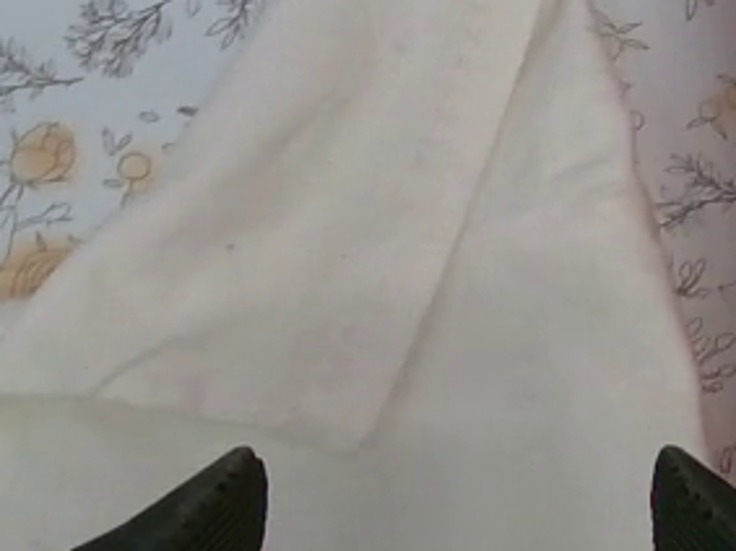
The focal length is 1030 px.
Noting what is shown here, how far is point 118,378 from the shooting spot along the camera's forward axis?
0.293 m

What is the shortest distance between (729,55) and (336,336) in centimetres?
14.0

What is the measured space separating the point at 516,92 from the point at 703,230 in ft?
0.220

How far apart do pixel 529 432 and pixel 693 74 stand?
11.4 cm

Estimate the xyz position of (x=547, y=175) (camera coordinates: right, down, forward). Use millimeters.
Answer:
(52, -29, 292)

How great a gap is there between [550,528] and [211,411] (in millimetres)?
101

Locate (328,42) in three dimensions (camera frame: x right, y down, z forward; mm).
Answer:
(-10, -66, 300)

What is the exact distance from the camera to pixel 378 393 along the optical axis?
289mm

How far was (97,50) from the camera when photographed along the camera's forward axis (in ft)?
0.995

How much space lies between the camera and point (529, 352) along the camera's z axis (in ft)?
0.943

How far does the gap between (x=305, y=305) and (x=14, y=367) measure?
83mm

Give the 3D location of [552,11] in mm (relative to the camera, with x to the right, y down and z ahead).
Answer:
(54, -76, 296)

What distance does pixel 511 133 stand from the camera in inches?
11.57

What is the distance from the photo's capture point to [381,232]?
0.293 meters

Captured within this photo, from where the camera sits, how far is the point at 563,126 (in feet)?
0.960

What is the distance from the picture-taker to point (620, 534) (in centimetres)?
28.1

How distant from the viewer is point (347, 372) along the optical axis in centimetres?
29.0

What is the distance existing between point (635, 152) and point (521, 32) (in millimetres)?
48
